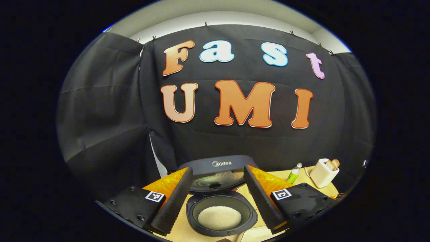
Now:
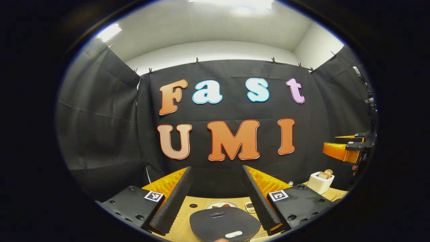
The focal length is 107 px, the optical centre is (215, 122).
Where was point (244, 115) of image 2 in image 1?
[259, 76]
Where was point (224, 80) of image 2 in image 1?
[237, 41]
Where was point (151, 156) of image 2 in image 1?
[155, 120]
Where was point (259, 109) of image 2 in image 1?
[275, 73]
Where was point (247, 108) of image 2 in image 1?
[262, 70]
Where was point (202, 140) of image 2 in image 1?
[208, 101]
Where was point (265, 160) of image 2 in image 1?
[276, 131]
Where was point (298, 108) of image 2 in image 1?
[317, 82]
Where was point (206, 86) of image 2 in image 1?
[215, 45]
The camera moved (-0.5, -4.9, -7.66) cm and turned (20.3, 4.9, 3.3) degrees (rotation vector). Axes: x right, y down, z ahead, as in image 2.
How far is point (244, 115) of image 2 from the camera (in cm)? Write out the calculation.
In image 1: (259, 76)
Lens distortion: too large to triangulate
Depth by eye: about 71.5 cm
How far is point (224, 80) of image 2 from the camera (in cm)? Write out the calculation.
In image 1: (237, 41)
Lens distortion: too large to triangulate
Depth by eye: about 79.7 cm
